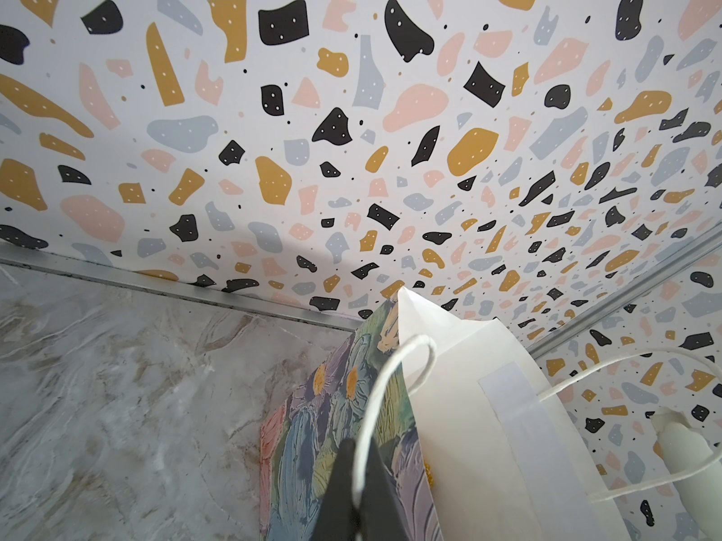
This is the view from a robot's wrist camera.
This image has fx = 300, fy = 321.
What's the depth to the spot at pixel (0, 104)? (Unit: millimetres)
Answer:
approximately 261 millimetres
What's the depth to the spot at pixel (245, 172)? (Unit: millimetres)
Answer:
approximately 351 millimetres
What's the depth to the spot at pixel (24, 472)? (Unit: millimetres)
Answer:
approximately 235 millimetres
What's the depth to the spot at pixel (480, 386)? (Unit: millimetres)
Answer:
approximately 262 millimetres
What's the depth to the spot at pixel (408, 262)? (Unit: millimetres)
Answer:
approximately 525 millimetres
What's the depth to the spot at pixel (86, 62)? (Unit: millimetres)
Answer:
approximately 256 millimetres
